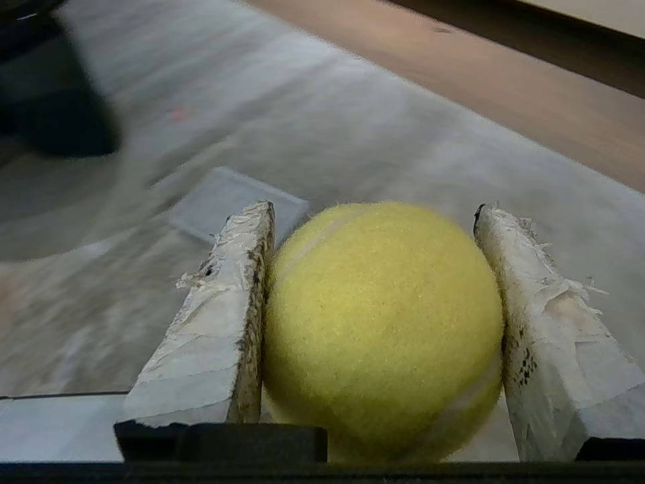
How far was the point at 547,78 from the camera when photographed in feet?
3.656

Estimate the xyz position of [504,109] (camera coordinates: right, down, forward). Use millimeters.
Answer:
(459, -335, 1063)

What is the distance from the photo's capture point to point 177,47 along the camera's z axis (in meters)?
1.444

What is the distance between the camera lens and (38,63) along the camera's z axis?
92.5cm

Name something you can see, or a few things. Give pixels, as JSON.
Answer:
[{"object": "tennis ball", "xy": [381, 329]}]

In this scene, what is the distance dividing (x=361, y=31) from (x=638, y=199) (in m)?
0.949

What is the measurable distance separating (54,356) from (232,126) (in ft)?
2.209

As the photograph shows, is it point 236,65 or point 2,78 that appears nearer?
point 2,78

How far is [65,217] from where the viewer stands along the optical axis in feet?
3.371

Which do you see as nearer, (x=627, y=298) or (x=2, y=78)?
(x=627, y=298)

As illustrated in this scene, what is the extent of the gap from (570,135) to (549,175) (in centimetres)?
15.6

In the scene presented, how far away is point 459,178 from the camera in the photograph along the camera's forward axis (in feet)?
3.083

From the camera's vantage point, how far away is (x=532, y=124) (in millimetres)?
1017

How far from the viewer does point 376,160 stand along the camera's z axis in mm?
1004

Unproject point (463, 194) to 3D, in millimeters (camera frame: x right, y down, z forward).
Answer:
(303, -102, 909)

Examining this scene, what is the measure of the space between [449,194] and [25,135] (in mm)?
1059

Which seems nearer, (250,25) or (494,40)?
(494,40)

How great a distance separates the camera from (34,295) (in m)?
0.906
